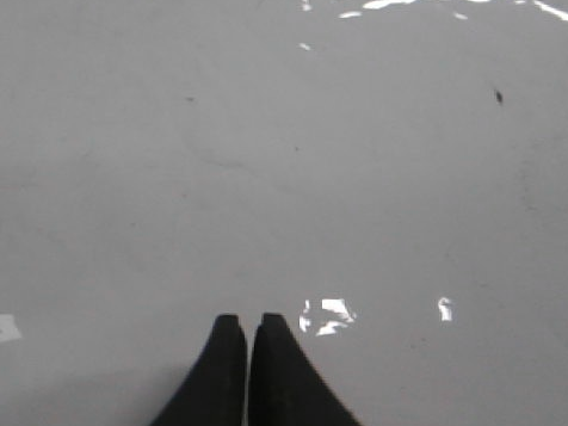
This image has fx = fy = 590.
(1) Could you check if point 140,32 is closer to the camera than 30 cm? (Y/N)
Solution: Y
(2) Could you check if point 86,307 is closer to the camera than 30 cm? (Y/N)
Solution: Y
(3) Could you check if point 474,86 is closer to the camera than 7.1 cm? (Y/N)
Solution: N
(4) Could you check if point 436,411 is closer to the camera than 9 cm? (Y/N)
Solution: N
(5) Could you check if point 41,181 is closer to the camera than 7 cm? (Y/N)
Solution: N
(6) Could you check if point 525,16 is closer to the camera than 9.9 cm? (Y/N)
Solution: N
